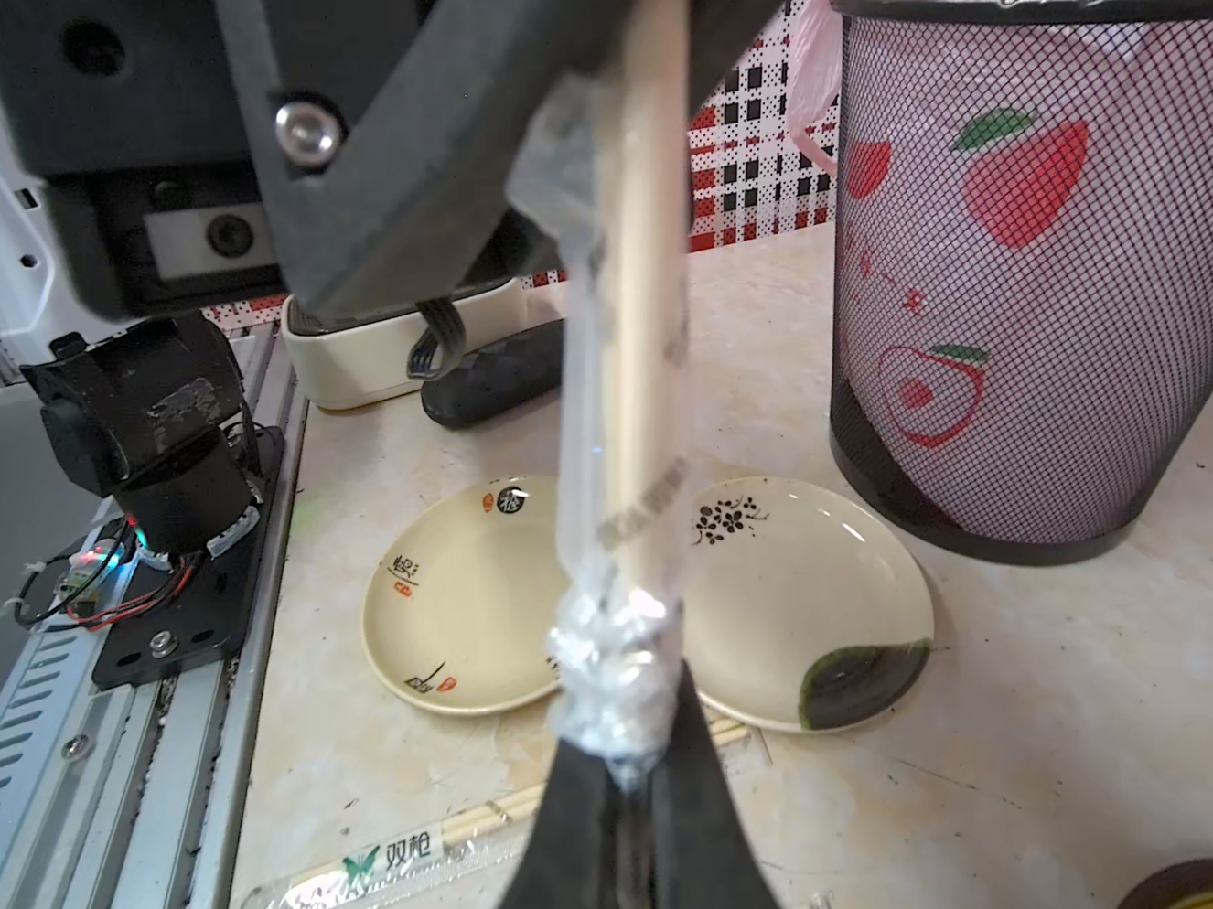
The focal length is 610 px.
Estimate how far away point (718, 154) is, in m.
0.754
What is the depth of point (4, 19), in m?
0.078
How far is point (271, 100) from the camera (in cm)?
7.3
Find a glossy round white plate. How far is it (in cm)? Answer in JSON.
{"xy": [807, 638], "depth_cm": 32.1}
